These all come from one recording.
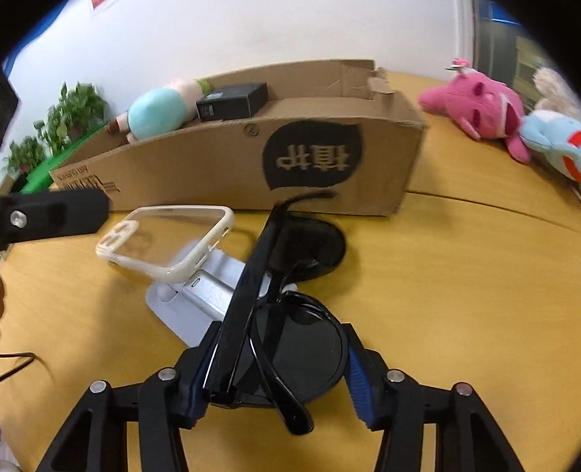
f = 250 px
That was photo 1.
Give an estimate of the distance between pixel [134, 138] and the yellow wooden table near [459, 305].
48.6 cm.
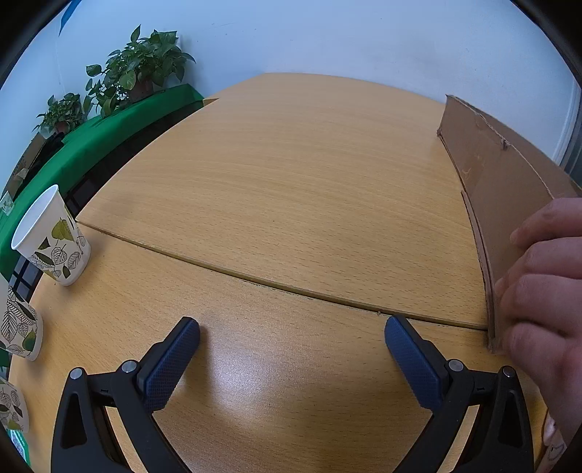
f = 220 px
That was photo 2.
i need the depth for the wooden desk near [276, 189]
16.9 cm.
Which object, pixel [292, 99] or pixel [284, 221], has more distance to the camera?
Pixel [292, 99].
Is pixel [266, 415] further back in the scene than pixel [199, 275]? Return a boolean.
False
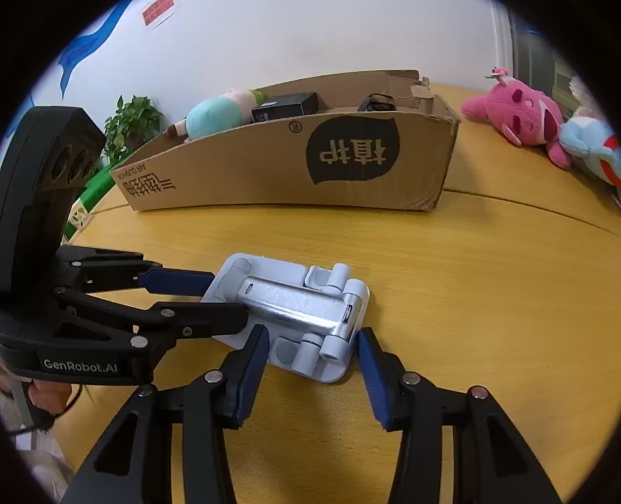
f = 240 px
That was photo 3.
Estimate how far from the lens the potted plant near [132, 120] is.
78.3 cm.
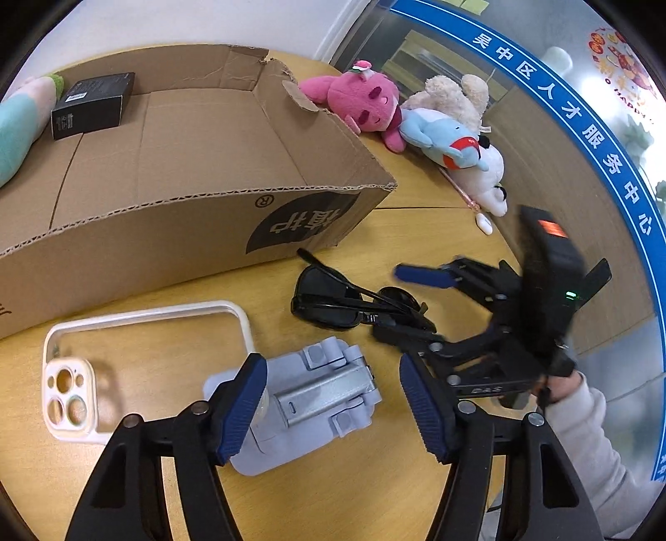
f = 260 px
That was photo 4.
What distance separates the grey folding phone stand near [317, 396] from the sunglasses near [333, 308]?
6.0 cm.
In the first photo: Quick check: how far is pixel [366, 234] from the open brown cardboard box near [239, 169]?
10.3 cm.
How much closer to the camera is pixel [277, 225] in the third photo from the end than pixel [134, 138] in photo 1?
19.3 cm.
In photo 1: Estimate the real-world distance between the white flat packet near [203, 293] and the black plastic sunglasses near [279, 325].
5.4 cm.
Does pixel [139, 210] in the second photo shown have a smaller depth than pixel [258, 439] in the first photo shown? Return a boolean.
False
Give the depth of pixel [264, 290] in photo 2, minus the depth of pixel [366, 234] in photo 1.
-5.8 cm.
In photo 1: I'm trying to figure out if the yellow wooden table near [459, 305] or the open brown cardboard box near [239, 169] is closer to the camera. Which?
The yellow wooden table.
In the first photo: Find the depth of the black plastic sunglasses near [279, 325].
11.2 cm.
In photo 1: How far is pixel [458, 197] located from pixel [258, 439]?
25.1 cm.
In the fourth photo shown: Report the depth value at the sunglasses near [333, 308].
17.3 cm.
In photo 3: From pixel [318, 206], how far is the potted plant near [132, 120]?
130.2 cm.
